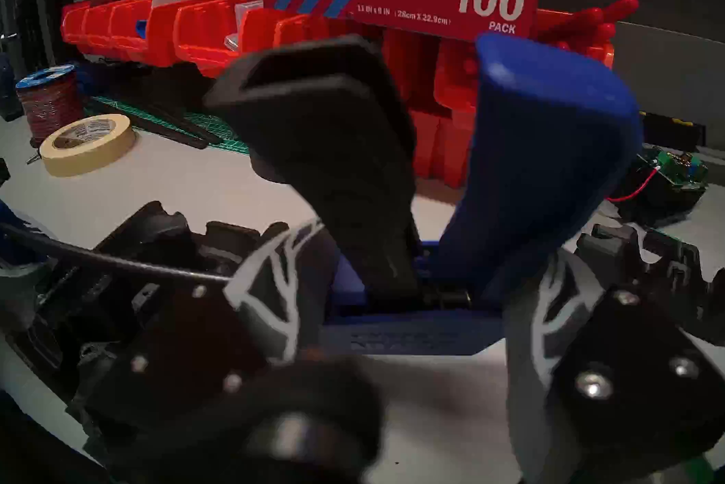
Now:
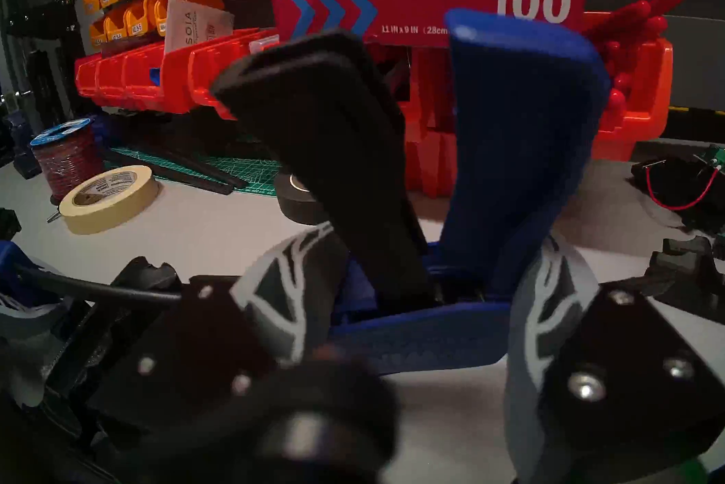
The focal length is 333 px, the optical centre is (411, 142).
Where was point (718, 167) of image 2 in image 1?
[657, 167]
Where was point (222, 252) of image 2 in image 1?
[193, 201]
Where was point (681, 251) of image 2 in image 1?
[607, 236]
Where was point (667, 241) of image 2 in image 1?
[597, 226]
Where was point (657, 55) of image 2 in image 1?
[601, 58]
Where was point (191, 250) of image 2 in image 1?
[165, 197]
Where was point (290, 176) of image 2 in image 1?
hidden
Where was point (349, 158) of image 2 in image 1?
moved
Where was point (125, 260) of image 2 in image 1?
[100, 202]
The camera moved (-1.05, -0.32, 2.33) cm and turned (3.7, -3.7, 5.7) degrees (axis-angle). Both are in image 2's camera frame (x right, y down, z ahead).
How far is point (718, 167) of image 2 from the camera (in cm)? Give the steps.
In image 1: (657, 167)
Lens distortion: too large to triangulate
Depth: about 22.4 cm
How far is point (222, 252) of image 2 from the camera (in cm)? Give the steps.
In image 1: (193, 201)
Lens distortion: too large to triangulate
Depth: about 26.8 cm
